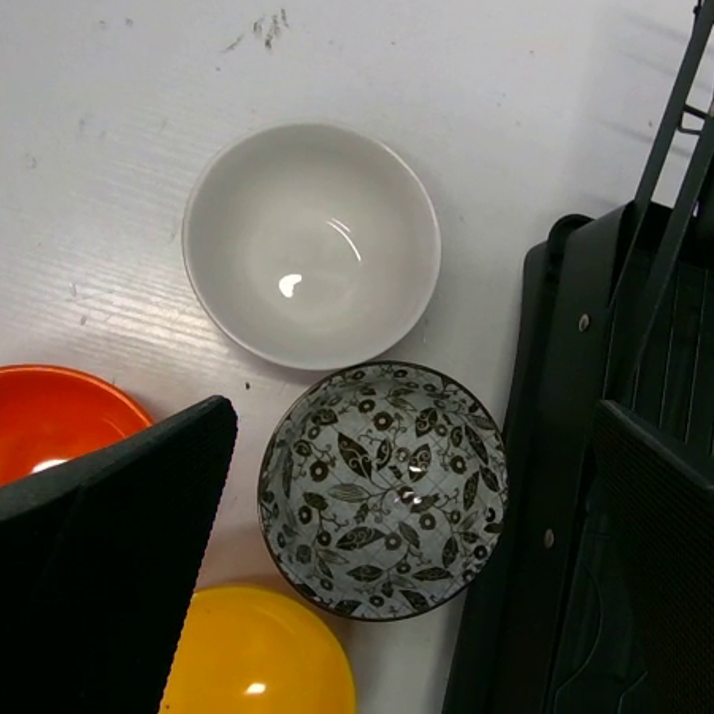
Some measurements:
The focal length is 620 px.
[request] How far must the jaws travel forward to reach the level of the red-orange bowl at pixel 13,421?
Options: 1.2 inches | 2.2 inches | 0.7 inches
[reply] 2.2 inches
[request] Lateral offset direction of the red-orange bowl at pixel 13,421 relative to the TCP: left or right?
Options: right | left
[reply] left
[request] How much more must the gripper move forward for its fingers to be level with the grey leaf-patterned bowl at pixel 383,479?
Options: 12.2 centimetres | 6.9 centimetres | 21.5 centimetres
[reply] 6.9 centimetres
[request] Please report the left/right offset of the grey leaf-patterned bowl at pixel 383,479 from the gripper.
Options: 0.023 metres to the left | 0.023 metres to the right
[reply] 0.023 metres to the left
